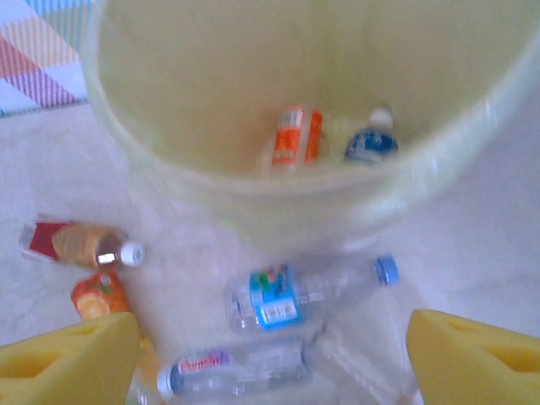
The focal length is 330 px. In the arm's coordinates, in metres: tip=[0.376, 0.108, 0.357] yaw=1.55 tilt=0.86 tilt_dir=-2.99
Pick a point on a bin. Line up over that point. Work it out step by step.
Bin: pixel (170, 180)
Going straight down, the gripper lands at: (325, 334)
Gap right in the picture ≈ -0.058 m
Gap up in the picture ≈ 0.070 m
Picture right, in the arm's axes = (cos(yaw), sin(yaw)) = (cos(1.55), sin(1.55)) = (0.021, 1.000)
Picture up, in the arm's axes = (-sin(yaw), cos(yaw)) = (-1.000, 0.021)
Move = gap right × picture right + gap up × picture up = -0.058 × (0.021, 1.000) + 0.070 × (-1.000, 0.021) = (-0.071, -0.057) m
New position = tip + move = (0.376, 0.108) + (-0.071, -0.057) = (0.305, 0.051) m
Distance to move = √((-0.071)² + (-0.057)²) = 0.091 m
Lined up before moving (within 0.02 m)? 0.091 ≥ 0.02, so no
